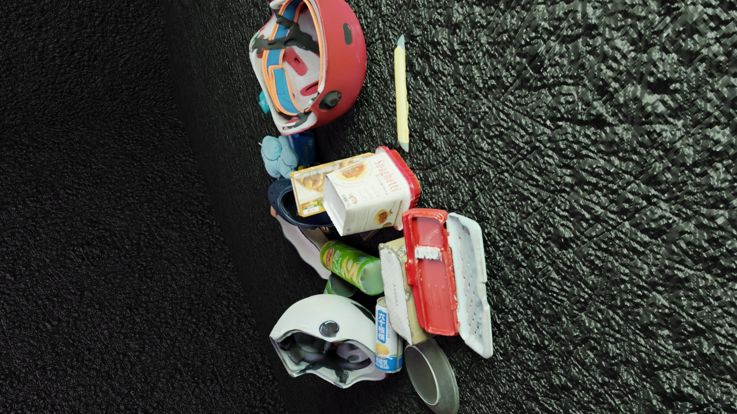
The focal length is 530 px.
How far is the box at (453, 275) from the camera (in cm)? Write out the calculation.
Edge pixels: (462, 215), (475, 352)
Physical span parallel to the image plane ≈ 19.7 cm
Apparent span = √((475 - 462)² + (352 - 215)²) = 138 px
Depth = focal length × physical span / apparent span = 530 × 19.7 / 138 = 75.7 cm
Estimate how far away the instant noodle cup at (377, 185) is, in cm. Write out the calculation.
Edge pixels: (323, 190), (420, 190)
Physical span parallel to the image plane ≈ 15.4 cm
Apparent span = 420 - 323 = 97 px
Depth = focal length × physical span / apparent span = 530 × 15.4 / 97 = 84.1 cm
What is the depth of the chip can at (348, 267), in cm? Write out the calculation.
Edge pixels: (320, 249), (383, 289)
Physical span parallel to the image plane ≈ 15.1 cm
Apparent span = √((383 - 320)² + (289 - 249)²) = 75 px
Depth = focal length × physical span / apparent span = 530 × 15.1 / 75 = 106.7 cm
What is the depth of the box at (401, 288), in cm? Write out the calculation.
Edge pixels: (386, 242), (417, 344)
Physical span parallel to the image plane ≈ 17.7 cm
Apparent span = √((417 - 386)² + (344 - 242)²) = 107 px
Depth = focal length × physical span / apparent span = 530 × 17.7 / 107 = 87.7 cm
